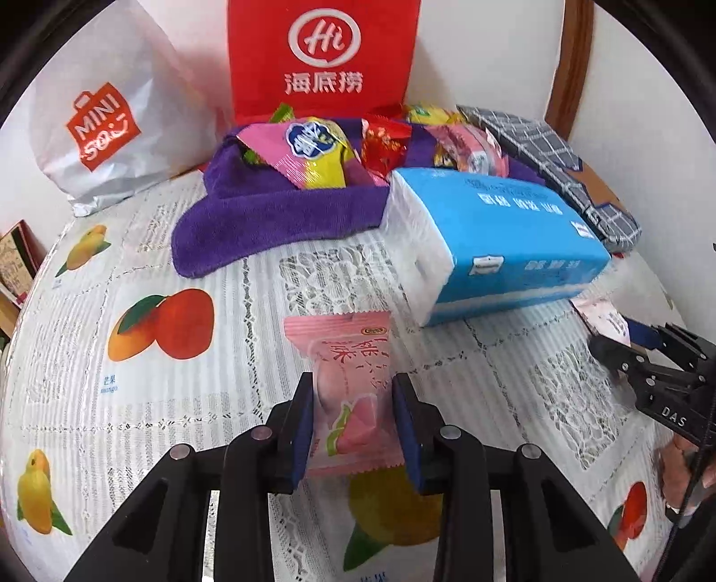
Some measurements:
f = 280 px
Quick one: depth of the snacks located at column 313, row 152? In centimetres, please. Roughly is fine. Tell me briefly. I'd say 17 cm.
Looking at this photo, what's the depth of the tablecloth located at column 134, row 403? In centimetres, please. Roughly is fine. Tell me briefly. About 11 cm.
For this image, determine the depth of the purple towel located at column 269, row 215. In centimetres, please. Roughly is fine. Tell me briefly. Maybe 16 cm.
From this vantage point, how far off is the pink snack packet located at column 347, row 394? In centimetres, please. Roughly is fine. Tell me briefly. Close to 10 cm.
